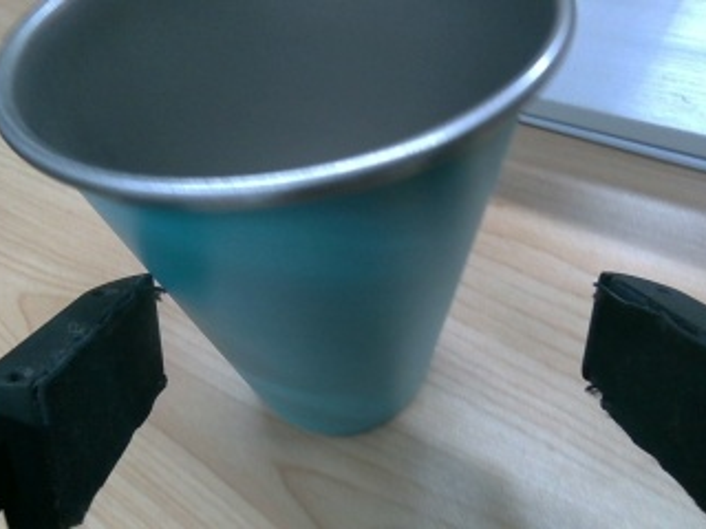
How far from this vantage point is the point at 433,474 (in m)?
0.136

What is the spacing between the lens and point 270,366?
0.104m

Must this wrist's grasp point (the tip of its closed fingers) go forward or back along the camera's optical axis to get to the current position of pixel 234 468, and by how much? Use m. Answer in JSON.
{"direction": "forward", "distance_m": 0.028}

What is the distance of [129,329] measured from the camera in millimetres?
75

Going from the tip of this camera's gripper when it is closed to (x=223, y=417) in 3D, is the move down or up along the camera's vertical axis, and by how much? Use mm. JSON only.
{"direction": "down", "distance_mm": 42}

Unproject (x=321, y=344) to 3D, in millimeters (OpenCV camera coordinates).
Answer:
(-6, 15, 91)

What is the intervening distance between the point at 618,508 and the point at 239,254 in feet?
0.406

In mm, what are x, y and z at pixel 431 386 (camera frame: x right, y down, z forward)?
(24, 38, 151)

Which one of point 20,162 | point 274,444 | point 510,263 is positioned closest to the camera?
point 274,444

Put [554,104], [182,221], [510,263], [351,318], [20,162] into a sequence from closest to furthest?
[182,221] → [351,318] → [510,263] → [554,104] → [20,162]

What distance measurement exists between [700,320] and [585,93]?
6.70 inches

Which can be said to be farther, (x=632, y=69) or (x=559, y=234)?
(x=632, y=69)

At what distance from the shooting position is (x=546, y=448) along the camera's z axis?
13.8cm

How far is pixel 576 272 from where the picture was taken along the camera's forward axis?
173 millimetres

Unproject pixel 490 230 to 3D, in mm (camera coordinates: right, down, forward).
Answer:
(53, -13, 188)

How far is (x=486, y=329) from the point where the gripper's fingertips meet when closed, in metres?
0.066

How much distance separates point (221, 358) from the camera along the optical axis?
162 mm

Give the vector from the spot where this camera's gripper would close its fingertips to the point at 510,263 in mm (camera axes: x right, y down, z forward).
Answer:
(53, -7, 65)

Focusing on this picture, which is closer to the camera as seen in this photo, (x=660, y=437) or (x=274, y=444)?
(x=660, y=437)

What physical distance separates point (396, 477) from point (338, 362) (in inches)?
2.23

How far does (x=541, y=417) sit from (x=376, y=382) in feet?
0.198

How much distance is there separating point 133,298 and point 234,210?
30 mm

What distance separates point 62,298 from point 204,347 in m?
0.066

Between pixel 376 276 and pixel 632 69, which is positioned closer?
pixel 376 276

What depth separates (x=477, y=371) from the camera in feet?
0.503

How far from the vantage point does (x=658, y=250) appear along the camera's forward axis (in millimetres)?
176

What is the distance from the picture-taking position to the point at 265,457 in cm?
14.2
